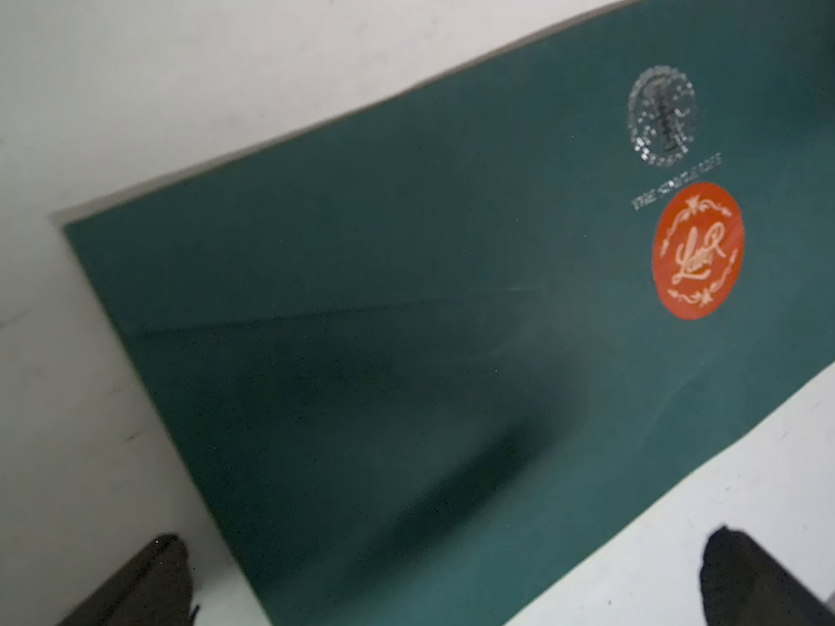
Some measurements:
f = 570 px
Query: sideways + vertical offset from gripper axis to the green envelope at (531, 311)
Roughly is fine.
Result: 0.02 metres right, 0.02 metres up
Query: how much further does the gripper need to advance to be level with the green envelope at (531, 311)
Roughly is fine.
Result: Approx. 0.04 metres
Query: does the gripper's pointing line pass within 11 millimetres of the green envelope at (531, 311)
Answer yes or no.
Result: No
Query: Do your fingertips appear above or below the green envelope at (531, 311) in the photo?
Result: Below
